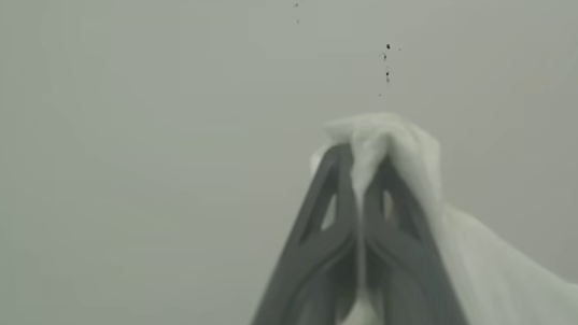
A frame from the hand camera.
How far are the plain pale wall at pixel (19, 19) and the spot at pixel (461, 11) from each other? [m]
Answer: 0.385 m.
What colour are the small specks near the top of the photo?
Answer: Black
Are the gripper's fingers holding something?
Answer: Yes
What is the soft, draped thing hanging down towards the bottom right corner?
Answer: It looks like a cloth or a wipe.
